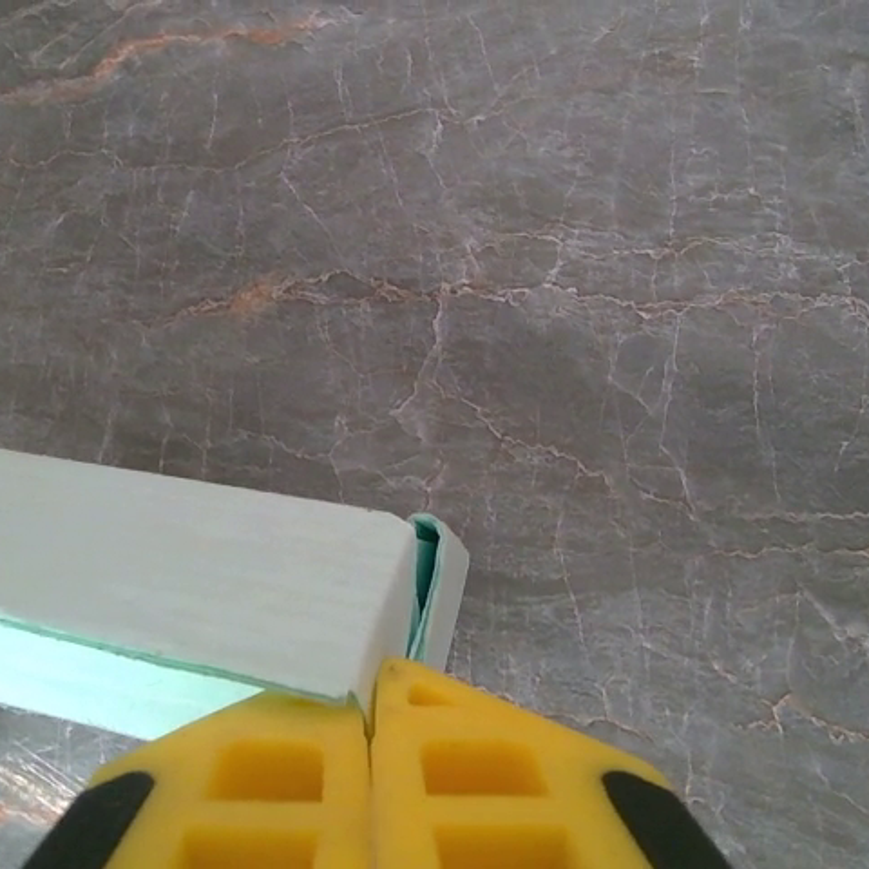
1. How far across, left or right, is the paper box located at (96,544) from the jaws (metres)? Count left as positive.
+0.040
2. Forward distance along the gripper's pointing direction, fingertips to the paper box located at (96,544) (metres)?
0.014
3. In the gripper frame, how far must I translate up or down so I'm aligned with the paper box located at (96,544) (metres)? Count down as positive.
-0.014
